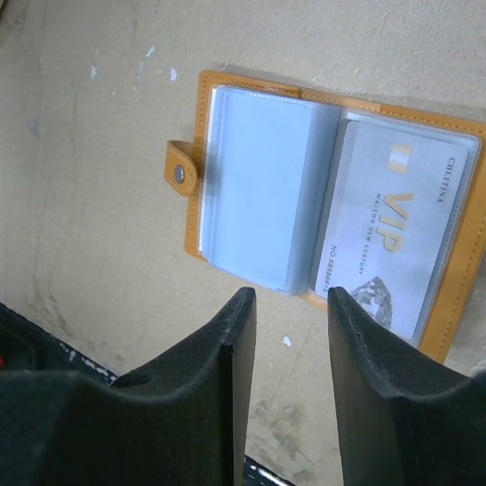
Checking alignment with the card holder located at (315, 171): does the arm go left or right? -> Right.
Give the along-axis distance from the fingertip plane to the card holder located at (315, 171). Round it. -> 3 in.
